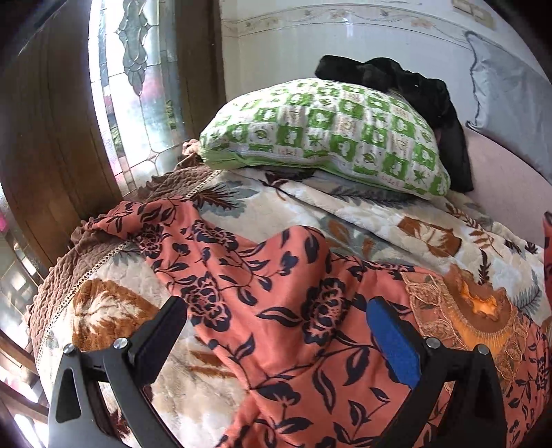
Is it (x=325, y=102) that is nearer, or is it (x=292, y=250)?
(x=292, y=250)

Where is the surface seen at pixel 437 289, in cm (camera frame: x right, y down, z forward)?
(19.5, 6.2, 19.3)

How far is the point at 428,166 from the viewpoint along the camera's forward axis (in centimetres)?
27.5

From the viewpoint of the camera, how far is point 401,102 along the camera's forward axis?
31.9 centimetres

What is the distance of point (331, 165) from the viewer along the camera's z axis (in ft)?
1.17

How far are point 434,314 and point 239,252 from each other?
9.50 inches

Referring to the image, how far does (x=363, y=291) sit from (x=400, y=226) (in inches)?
6.03

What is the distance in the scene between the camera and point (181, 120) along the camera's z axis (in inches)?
28.47

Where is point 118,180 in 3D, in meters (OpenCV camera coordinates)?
(-0.571, -0.210, 0.596)

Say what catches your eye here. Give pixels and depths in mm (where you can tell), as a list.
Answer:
- orange floral dress [276,310]: 163 mm
- green-checked pillow [328,131]: 313 mm
- stained-glass window [138,86]
- leaf-patterned blanket [362,214]: 294 mm
- black garment [414,90]: 328 mm
- grey pillow [511,86]

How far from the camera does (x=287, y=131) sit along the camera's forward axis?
1.088ft

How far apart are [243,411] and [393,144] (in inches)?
15.73

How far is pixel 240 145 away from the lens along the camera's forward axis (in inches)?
14.11

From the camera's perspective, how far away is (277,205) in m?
0.34

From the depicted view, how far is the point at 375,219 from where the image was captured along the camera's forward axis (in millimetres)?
285

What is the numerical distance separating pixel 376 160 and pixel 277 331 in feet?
1.00

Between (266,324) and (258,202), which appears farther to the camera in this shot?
(258,202)

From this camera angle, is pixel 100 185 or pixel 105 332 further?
pixel 100 185
